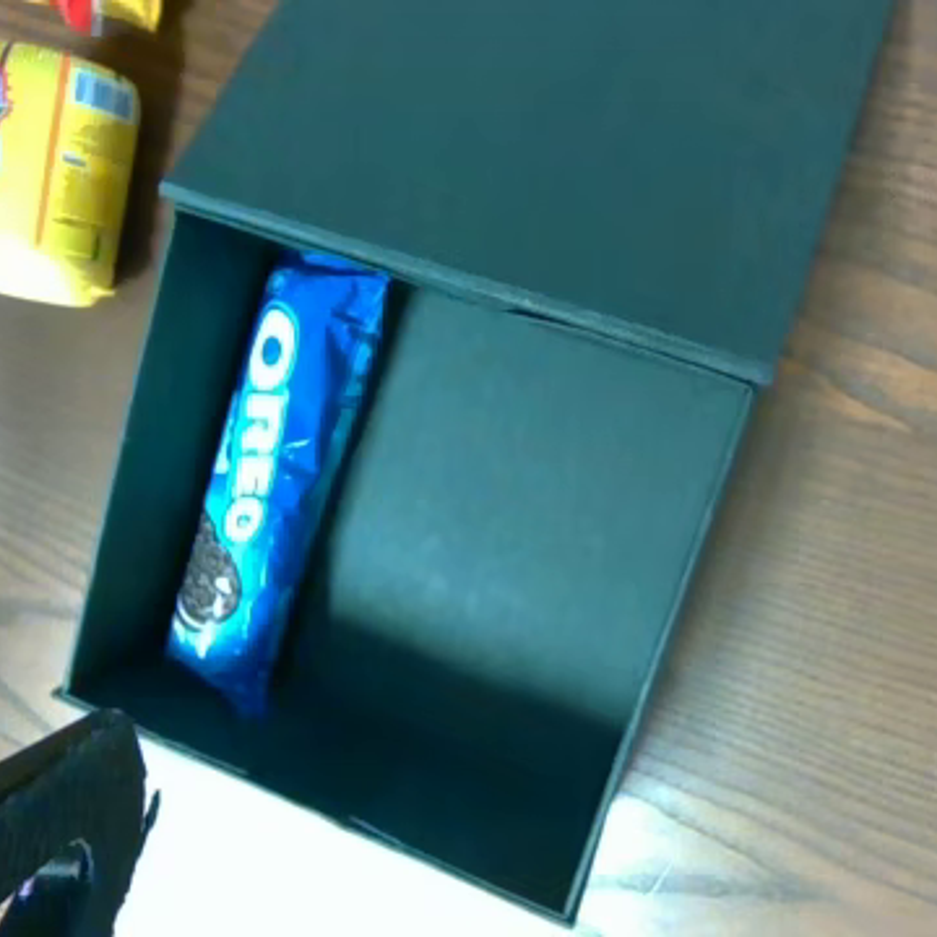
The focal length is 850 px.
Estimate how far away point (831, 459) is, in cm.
31.0
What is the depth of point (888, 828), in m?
0.318
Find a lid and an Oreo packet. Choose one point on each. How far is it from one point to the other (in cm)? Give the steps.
Lid: at (568, 154), depth ≈ 26.5 cm
Oreo packet: at (298, 399), depth ≈ 31.2 cm
Gap across the image ≈ 12.3 cm
Depth gap = 31.2 − 26.5 = 4.7 cm
Straight-line distance = √(gap across the image² + depth gap²) = √(12.3² + 4.7²) = 13.2 cm
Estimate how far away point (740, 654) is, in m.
0.324
